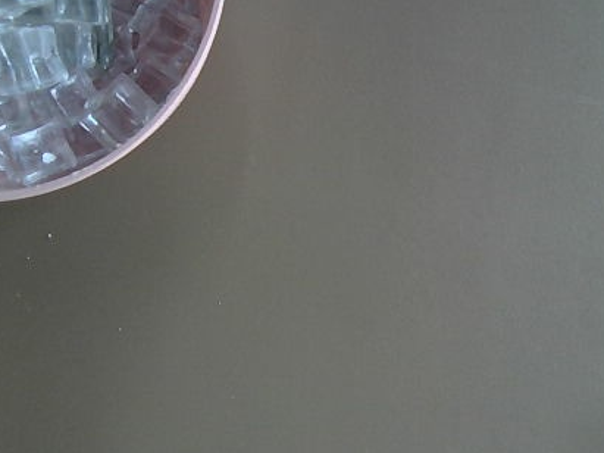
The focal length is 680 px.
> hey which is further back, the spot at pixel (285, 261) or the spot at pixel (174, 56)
The spot at pixel (285, 261)
